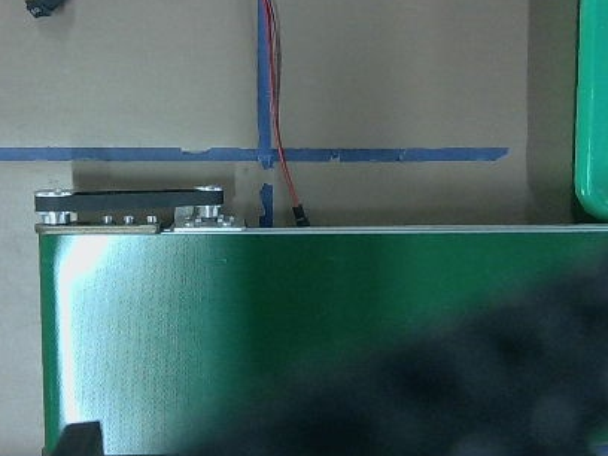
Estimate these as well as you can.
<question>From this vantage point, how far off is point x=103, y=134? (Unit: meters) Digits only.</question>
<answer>0.500</answer>
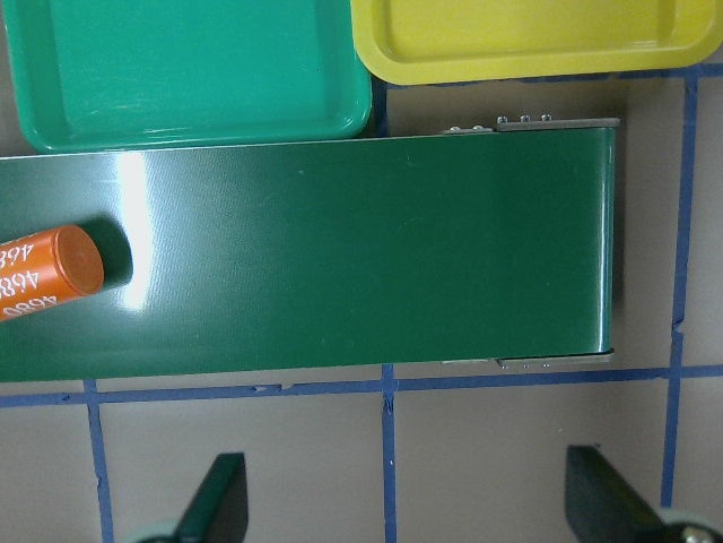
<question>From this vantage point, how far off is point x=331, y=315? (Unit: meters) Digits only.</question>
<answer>0.351</answer>
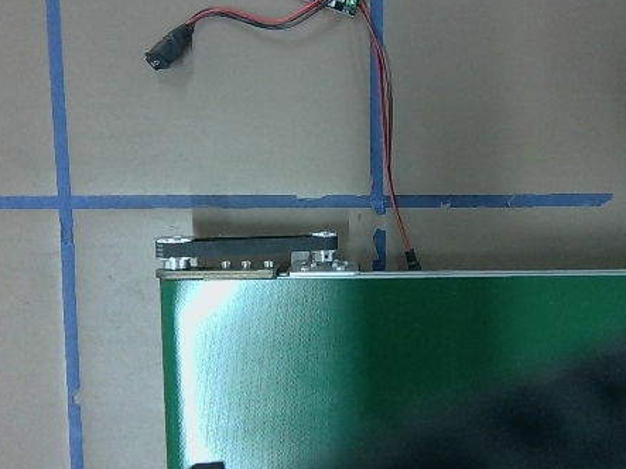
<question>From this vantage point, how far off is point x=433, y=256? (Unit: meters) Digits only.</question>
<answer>0.511</answer>
